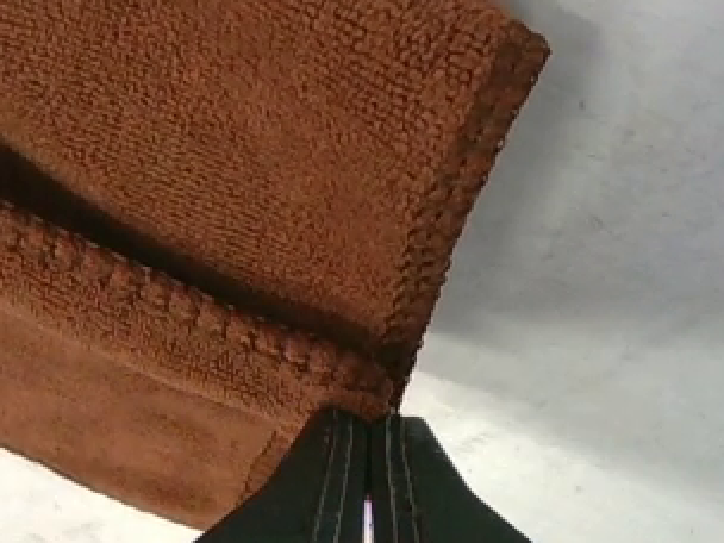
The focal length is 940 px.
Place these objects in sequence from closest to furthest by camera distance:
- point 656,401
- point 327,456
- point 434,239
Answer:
point 327,456, point 434,239, point 656,401

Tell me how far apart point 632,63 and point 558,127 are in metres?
0.01

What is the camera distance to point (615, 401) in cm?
16.8

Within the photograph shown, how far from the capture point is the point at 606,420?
6.81 inches

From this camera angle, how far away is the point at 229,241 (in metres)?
0.15

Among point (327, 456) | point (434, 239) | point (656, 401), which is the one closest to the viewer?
point (327, 456)

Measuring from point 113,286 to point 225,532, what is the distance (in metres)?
0.07

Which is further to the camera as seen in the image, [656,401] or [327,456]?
[656,401]

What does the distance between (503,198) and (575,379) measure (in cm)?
4.2

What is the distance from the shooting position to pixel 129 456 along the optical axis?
0.20 metres

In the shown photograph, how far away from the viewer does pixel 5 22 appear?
13.5 cm

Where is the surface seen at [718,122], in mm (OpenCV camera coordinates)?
(48, -20, 125)

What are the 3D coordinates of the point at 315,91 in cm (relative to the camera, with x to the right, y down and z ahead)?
(-0.6, -2.4, 12.8)

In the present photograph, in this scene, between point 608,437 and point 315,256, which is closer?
point 315,256

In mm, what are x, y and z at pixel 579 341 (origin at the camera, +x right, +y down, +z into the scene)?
(37, 12, 161)

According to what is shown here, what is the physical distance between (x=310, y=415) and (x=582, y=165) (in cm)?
5.7

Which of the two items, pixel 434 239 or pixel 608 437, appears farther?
pixel 608 437

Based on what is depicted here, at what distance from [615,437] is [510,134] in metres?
0.07

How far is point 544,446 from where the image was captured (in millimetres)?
184

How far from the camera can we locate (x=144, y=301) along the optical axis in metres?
0.15

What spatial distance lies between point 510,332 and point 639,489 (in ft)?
0.16

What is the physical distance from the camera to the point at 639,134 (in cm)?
12.9

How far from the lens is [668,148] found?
0.13 metres
